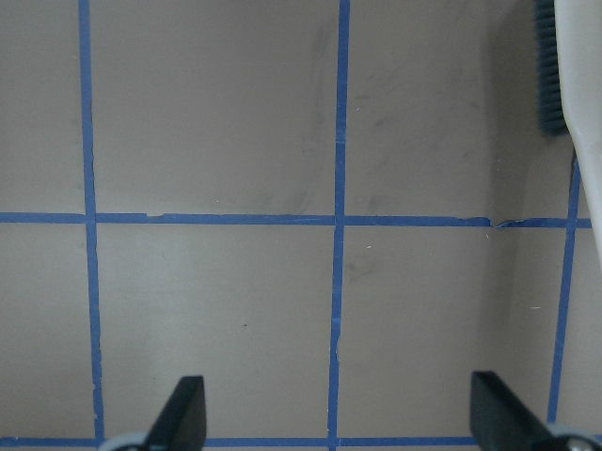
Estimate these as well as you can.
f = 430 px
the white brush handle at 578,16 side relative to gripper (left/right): Right.
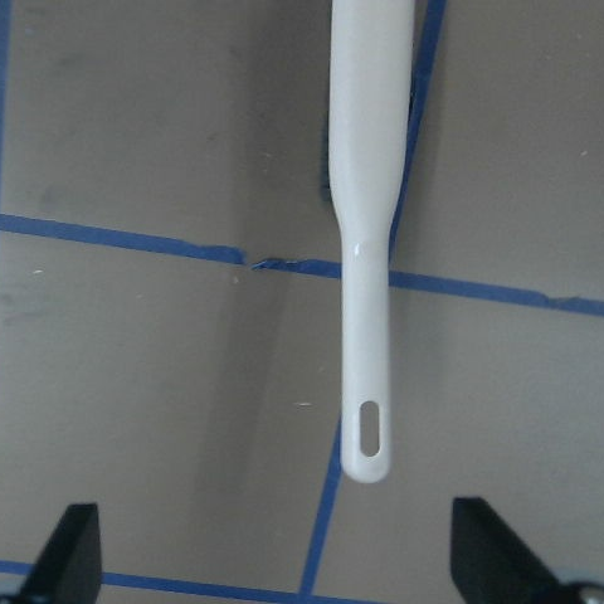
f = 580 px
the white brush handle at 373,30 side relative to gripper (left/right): Right.
